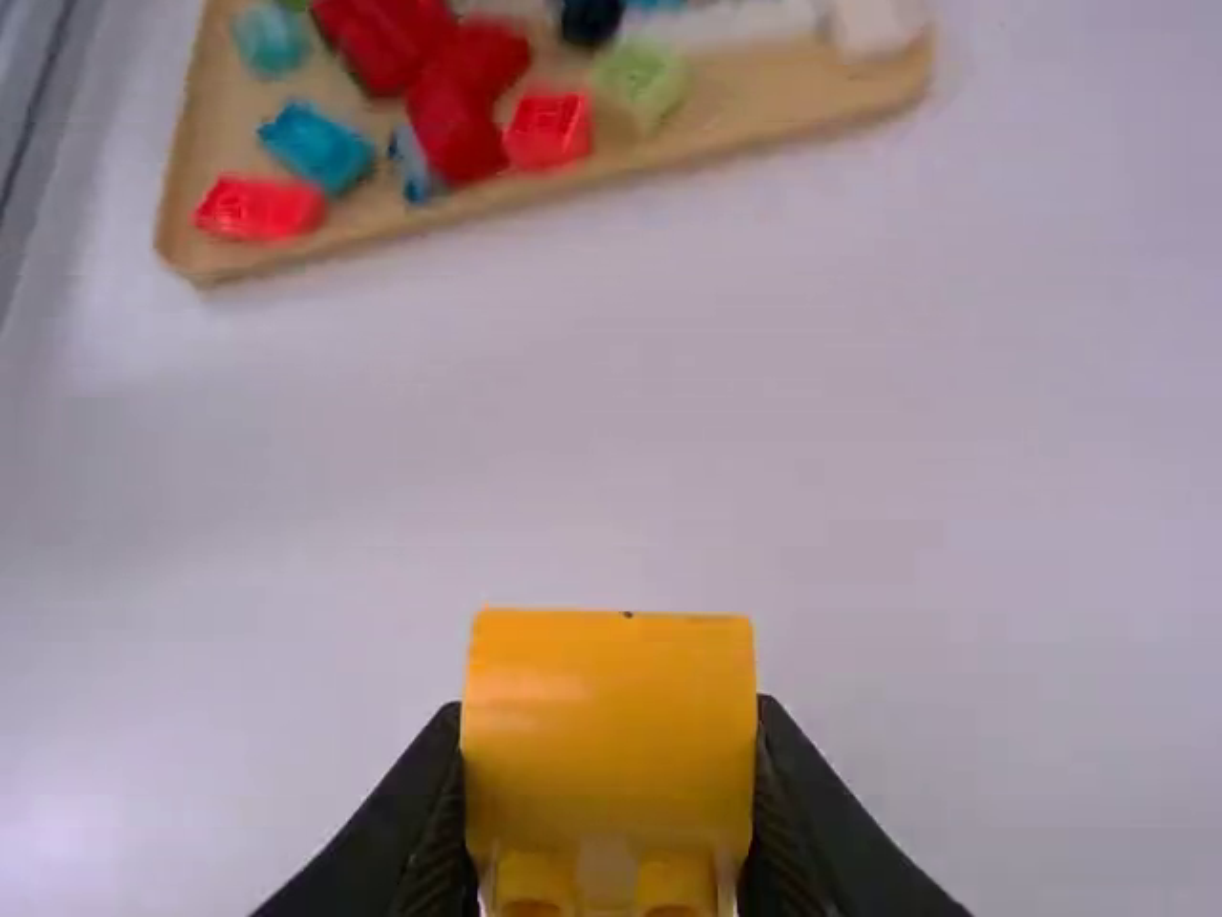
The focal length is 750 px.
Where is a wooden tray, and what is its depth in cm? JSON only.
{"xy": [778, 90], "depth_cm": 34.6}
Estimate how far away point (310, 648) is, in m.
0.274
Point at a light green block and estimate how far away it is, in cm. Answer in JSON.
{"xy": [638, 77], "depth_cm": 33.7}
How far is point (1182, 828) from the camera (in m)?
0.201
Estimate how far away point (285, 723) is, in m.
0.264
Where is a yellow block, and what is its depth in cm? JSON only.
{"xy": [608, 721], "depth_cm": 8.2}
